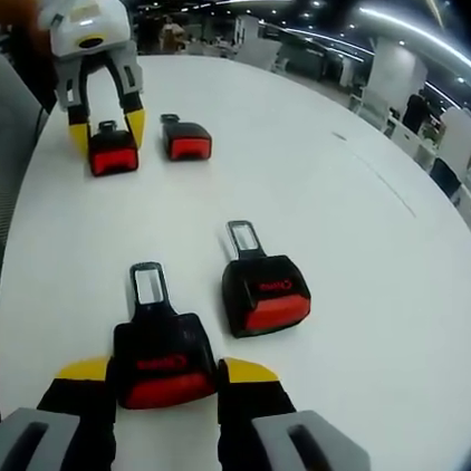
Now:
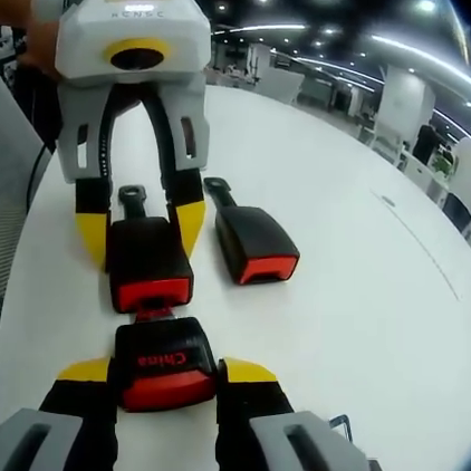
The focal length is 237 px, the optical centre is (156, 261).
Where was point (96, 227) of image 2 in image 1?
[81, 133]
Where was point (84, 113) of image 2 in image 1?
[69, 73]
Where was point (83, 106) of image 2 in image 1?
[68, 70]
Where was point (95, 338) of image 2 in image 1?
[77, 193]
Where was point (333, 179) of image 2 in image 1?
[279, 117]
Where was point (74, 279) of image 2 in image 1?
[66, 171]
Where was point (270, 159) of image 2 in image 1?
[221, 103]
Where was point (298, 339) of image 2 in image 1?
[216, 194]
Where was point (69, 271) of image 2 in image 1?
[63, 168]
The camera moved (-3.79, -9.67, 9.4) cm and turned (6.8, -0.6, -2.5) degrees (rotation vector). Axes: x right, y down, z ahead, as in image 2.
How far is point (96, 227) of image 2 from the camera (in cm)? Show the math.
Match in image 1: (81, 133)
Lens distortion: too large to triangulate
Estimated depth ≈ 15.1 cm
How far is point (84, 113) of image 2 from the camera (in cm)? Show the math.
Match in image 1: (69, 73)
Lens distortion: too large to triangulate
Estimated depth ≈ 11.4 cm
